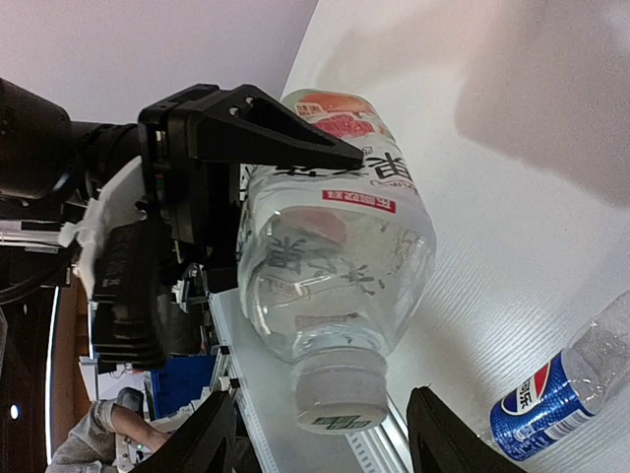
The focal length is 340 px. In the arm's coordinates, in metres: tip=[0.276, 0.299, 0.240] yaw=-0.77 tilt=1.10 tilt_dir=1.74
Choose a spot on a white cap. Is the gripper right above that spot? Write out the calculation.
White cap: at (340, 383)
Where the gripper would land: (320, 408)
Error right in the image ~ 0.007 m
Error up in the image ~ 0.010 m
Image right, in the arm's axes = (cos(yaw), sin(yaw)) = (cos(-0.77), sin(-0.77)) = (0.718, -0.696)
Image up, in the arm's axes = (-sin(yaw), cos(yaw)) = (0.696, 0.718)
Move = error right * image right + error up * image up = 0.007 * (0.718, -0.696) + 0.010 * (0.696, 0.718) = (0.012, 0.002) m
Target = tip + move = (0.276, 0.299) + (0.012, 0.002) = (0.288, 0.301) m
Length of the move = sqrt(0.012**2 + 0.002**2) = 0.012 m
Lined up (within 0.02 m)? 0.012 < 0.02, so yes
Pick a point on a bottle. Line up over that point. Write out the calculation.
Bottle: at (338, 243)
Where the gripper would land: (320, 408)
Error right in the image ~ -0.010 m, ignoring height (the point only appears right of the landing spot because of the viewpoint)
Error up in the image ~ 0.052 m
Image right, in the arm's axes = (cos(yaw), sin(yaw)) = (cos(-0.77), sin(-0.77)) = (0.718, -0.696)
Image up, in the arm's axes = (-sin(yaw), cos(yaw)) = (0.696, 0.718)
Move = error right * image right + error up * image up = -0.010 * (0.718, -0.696) + 0.052 * (0.696, 0.718) = (0.029, 0.044) m
Target = tip + move = (0.276, 0.299) + (0.029, 0.044) = (0.305, 0.343) m
Length of the move = sqrt(0.029**2 + 0.044**2) = 0.053 m
Lined up before the move (within 0.02 m)? 0.053 >= 0.02, so no
